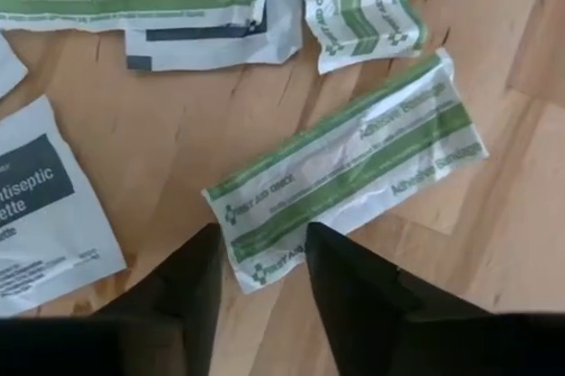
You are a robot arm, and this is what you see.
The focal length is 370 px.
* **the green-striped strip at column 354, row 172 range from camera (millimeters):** 96
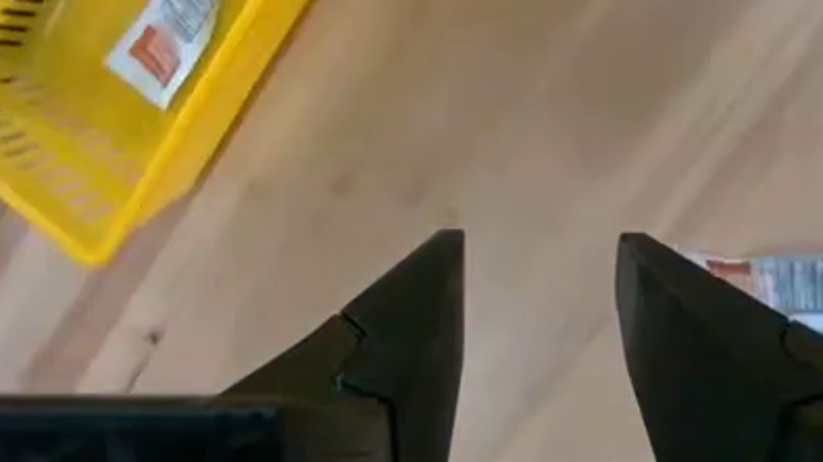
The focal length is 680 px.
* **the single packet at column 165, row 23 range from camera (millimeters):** 258
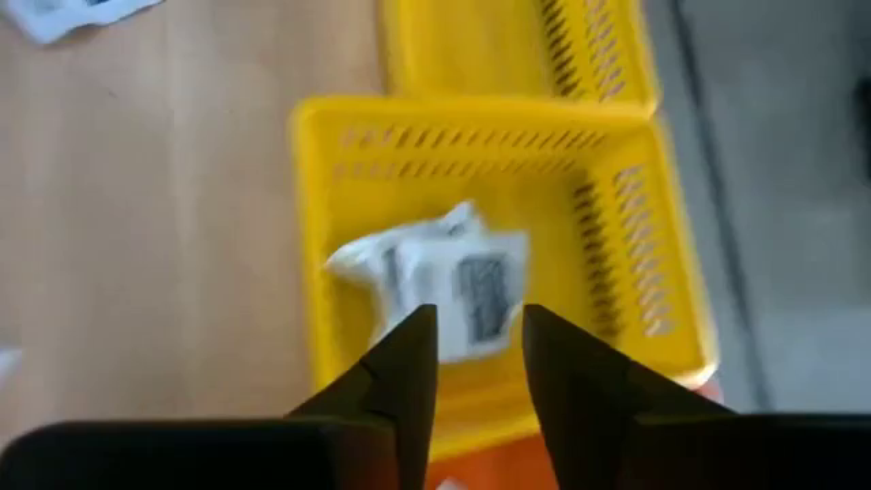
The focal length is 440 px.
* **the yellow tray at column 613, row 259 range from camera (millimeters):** 212
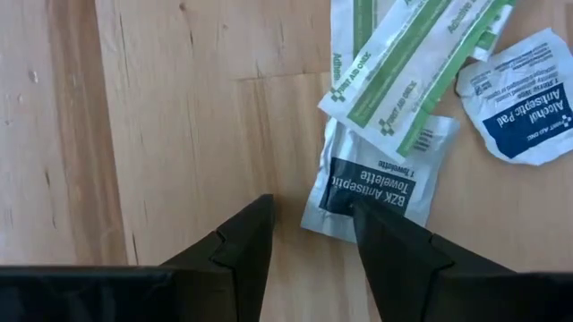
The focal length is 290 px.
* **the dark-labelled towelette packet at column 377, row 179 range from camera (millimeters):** 101
